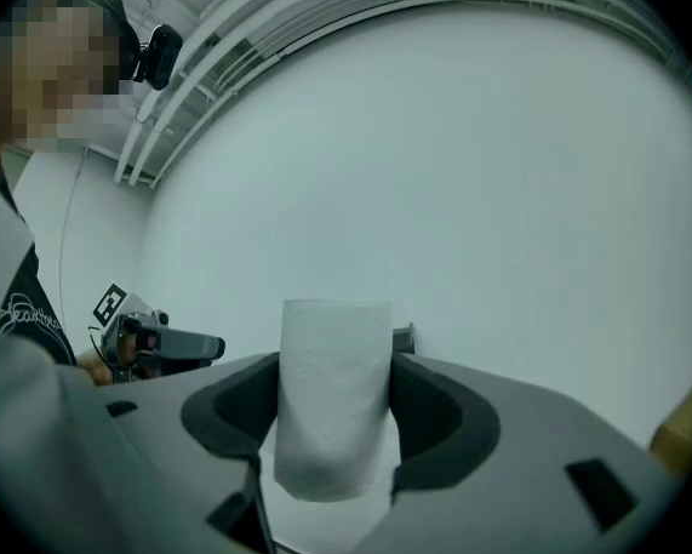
Would you say the surface at x=267, y=109 or the surface at x=497, y=283 is farther from the camera? Answer in a sentence. Answer: The more distant is the surface at x=267, y=109.
How far into the scene is the surface at x=324, y=228, counting from the camera? A rough figure will do. Tell me briefly. Answer: Depth: 394 mm.
is the surface at x=347, y=293 closer than 200 mm to the camera
True or false? Answer: False.
Which sits closer to the camera, the surface at x=316, y=386 or the surface at x=272, y=126, in this frame? Answer in a sentence. Answer: That would be the surface at x=316, y=386.
What is the distance between the camera and the surface at x=423, y=285? A rough figure will do. Tell me briefly. Answer: About 305 mm.
